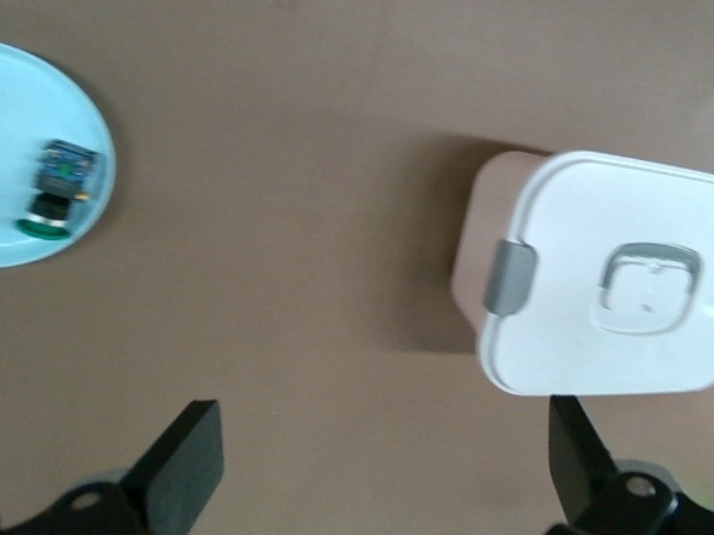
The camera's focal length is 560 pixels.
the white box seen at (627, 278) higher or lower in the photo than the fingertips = Higher
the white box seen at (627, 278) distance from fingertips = 409 mm
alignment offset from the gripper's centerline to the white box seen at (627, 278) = Right 200 mm, down 45 mm
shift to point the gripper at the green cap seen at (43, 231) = Left 302 mm, up 10 mm
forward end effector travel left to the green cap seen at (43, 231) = 288 mm
